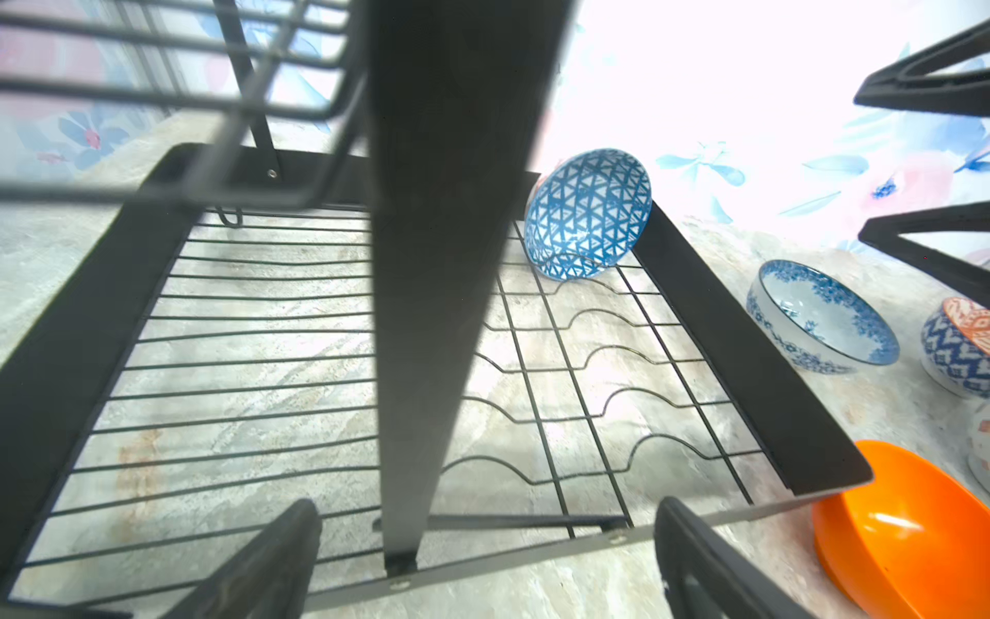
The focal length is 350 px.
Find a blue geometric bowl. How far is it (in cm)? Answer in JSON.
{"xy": [589, 207], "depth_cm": 33.1}
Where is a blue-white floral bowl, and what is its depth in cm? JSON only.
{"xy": [826, 327], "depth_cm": 35.1}
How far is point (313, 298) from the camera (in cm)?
27.2
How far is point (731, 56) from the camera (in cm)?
38.7
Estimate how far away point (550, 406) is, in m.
0.254
